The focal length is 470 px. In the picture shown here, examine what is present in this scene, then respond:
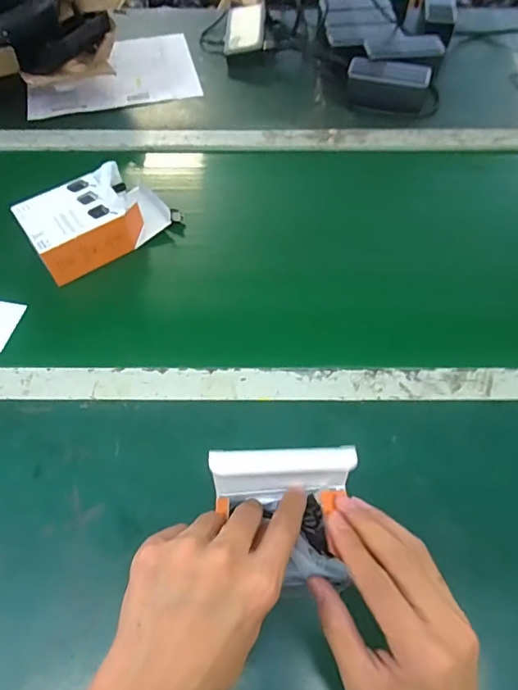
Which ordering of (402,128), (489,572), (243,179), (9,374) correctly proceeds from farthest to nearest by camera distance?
1. (243,179)
2. (402,128)
3. (9,374)
4. (489,572)

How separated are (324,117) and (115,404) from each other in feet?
1.940

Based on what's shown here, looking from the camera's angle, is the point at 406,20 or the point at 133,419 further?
the point at 406,20

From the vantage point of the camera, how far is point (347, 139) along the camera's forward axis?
755 mm

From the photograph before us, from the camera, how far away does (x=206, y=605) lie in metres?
0.252

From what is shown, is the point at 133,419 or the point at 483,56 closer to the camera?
the point at 133,419

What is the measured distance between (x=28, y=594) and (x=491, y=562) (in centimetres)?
42.0

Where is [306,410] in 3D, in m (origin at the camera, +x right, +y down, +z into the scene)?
(0.051, 0.070, 0.511)

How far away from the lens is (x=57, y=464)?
47.8cm

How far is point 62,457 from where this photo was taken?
18.96 inches

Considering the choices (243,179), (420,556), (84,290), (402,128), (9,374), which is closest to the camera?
(420,556)

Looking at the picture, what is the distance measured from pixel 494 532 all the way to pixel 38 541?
1.404ft

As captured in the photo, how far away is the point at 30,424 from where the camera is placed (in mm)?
500

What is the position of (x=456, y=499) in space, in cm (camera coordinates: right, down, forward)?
(19.3, 15.2, 46.5)

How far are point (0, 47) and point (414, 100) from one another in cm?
62.9

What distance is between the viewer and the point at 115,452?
0.481 meters

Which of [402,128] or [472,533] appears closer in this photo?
[472,533]

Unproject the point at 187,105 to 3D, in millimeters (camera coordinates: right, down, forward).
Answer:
(-121, -406, 803)

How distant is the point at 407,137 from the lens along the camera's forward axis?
752mm

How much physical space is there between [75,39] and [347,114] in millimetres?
436

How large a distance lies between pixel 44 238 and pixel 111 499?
0.317 m

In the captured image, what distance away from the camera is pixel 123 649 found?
0.833 ft

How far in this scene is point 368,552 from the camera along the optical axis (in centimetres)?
30.0
